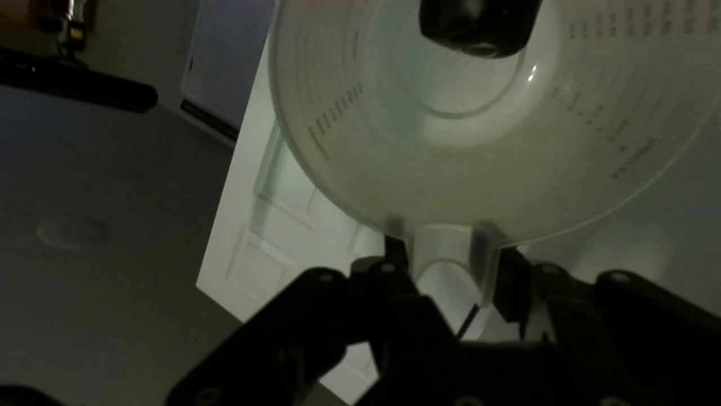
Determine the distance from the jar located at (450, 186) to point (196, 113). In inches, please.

Roughly 118.9 inches.

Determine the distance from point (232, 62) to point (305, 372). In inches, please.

Roughly 112.4 inches.

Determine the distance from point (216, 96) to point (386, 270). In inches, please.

Roughly 115.6 inches.

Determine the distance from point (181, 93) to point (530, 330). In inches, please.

Roughly 124.4 inches.

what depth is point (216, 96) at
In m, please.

That's 2.783 metres.

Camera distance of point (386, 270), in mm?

Roughly 124 millimetres.

